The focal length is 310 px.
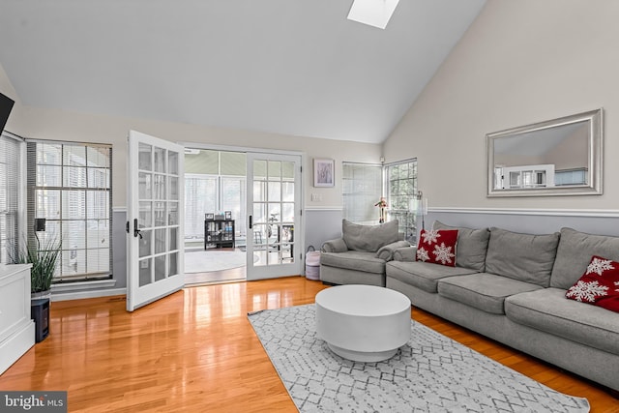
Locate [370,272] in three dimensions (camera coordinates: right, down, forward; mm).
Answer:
(777, 832, 3914)

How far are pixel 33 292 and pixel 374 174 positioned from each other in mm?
4796

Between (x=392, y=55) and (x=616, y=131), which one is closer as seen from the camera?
(x=616, y=131)

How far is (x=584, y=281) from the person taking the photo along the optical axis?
2285mm

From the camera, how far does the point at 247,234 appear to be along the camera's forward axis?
15.0ft

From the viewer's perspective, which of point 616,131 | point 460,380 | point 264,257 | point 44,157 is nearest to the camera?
point 460,380

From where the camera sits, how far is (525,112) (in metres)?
3.20

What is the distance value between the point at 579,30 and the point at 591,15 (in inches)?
4.6

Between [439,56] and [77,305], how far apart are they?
536cm

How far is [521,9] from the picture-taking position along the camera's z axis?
3162 millimetres

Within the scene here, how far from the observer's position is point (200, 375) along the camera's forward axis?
2.13 m

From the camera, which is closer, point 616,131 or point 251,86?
point 616,131

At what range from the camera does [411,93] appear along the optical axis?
14.9ft

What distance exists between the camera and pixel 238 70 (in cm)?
370

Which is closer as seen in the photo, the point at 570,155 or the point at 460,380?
the point at 460,380

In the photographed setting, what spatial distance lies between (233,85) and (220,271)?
10.0ft

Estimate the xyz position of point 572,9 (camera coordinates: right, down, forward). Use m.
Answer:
(2.35, -1.76, 2.77)

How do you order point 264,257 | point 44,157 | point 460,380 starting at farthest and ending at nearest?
point 264,257, point 44,157, point 460,380

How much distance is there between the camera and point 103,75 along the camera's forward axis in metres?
3.40

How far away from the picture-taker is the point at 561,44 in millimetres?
2859

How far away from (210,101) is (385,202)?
3195mm

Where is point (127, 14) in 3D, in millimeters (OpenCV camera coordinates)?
(-1711, -1807, 2904)

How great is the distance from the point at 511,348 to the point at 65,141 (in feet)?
16.6
